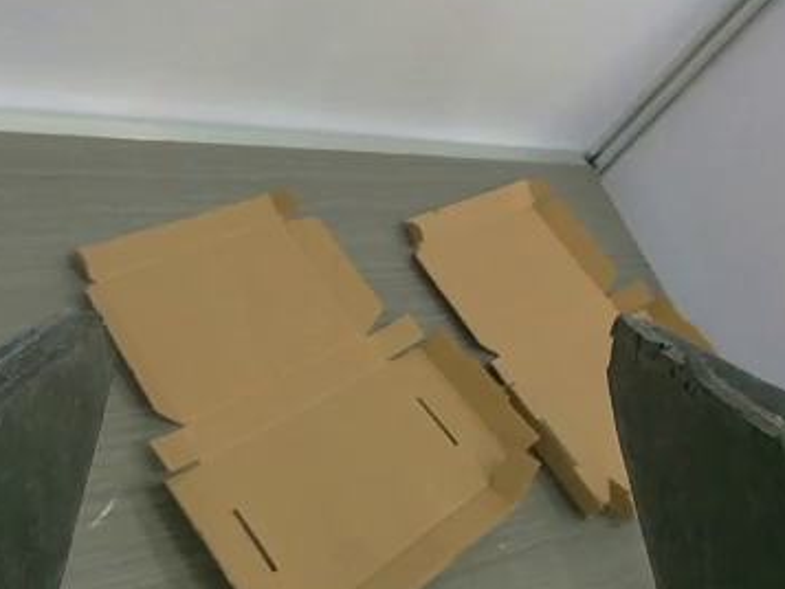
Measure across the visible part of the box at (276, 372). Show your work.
Actual size ≈ 34.7 cm
Edge pixels: (165, 224), (430, 578)
Apparent size = √((430 - 165)² + (578 - 224)²) = 442 px
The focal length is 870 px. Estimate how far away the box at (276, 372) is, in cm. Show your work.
Distance = focal length · actual size / apparent size = 870 · 34.7 / 442 = 68.3 cm
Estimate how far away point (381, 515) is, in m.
0.648
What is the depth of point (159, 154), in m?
0.768
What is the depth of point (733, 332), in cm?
97.2
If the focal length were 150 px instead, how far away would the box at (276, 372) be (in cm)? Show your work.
Distance = focal length · actual size / apparent size = 150 · 34.7 / 442 = 11.8 cm
